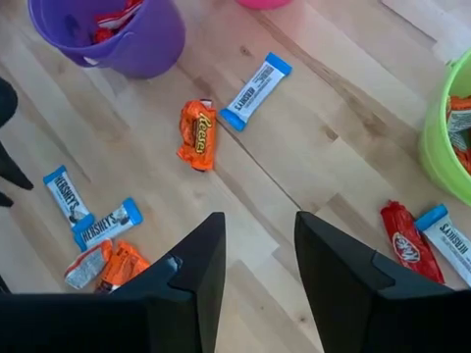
Q: The blue bar at (x=460, y=254): lateral and vertical shift needed to align the TCP in centimetres?
A: 20.4 right and 12.3 down
Q: The red candy at (x=403, y=240): lateral and vertical shift needed to align the TCP in centimetres?
A: 15.2 right and 11.4 down
Q: Is the gripper going to be short of the red candy at (x=403, y=240) even after moving 30 cm in the direction it points? Answer yes or no.
A: no
Q: Tell me how much farther the gripper must advance to line up with the blue bar at (x=460, y=254). Use centimetres.
A: 16.1
